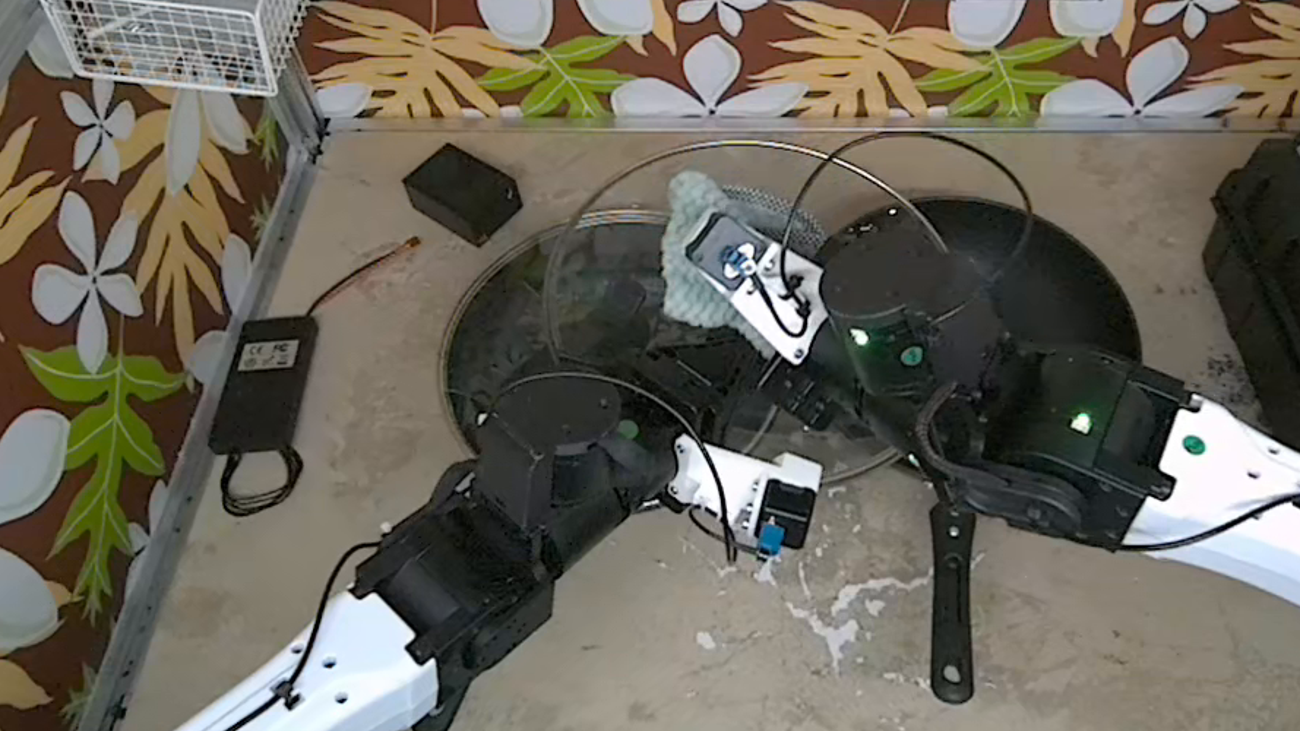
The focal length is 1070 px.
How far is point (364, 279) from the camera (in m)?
1.096
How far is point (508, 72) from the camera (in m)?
1.219
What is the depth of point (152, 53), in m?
0.804
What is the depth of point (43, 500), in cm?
81.3
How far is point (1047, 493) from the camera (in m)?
0.468
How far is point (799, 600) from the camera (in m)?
0.890
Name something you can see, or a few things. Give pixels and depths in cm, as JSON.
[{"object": "black power adapter", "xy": [266, 388], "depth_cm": 100.1}, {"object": "small black box", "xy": [451, 186], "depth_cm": 114.6}]
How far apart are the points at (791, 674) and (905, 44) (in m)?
0.670
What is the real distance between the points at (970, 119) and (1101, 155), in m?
0.160
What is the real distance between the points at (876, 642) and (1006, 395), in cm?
44.7
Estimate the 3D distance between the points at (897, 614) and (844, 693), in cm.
7.8
